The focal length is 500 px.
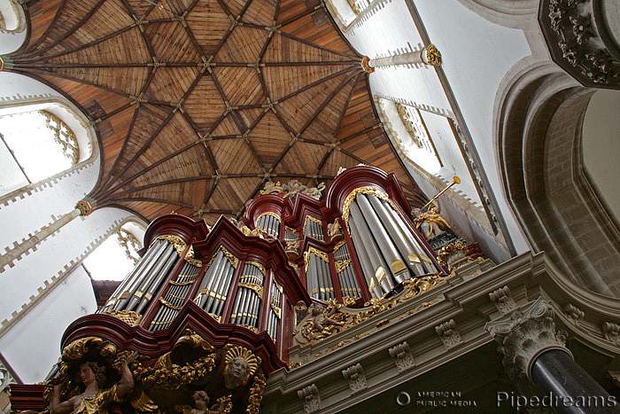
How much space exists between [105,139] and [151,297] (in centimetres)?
867

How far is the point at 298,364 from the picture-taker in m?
5.18

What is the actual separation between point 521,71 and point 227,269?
4.44m

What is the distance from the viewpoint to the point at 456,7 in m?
5.89

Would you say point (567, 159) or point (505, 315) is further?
point (567, 159)

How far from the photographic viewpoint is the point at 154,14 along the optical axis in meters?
13.6

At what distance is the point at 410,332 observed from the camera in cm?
443

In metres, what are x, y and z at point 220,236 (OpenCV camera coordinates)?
(-1.39, 0.46, 7.73)

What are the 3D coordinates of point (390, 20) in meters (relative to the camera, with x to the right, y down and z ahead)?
(1.54, -3.58, 9.54)

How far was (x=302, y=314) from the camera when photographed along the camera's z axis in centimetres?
650

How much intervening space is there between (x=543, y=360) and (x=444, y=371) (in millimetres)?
877

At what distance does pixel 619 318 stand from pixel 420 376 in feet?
5.67

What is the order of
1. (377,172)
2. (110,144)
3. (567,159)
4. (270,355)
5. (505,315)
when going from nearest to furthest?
(505,315) < (270,355) < (567,159) < (377,172) < (110,144)

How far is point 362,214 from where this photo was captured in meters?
8.91

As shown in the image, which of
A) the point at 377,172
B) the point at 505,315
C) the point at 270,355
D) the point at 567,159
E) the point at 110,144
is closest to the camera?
the point at 505,315

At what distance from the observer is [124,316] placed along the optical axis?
5.96m

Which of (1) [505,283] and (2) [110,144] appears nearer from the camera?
(1) [505,283]

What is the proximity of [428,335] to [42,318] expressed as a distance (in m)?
8.17

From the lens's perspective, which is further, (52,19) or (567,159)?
(52,19)

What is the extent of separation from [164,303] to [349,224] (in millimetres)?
3760

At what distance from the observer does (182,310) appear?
506 centimetres

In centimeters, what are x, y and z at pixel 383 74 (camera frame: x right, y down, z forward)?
(180, -327, 1219)

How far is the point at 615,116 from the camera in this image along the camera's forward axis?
6012mm
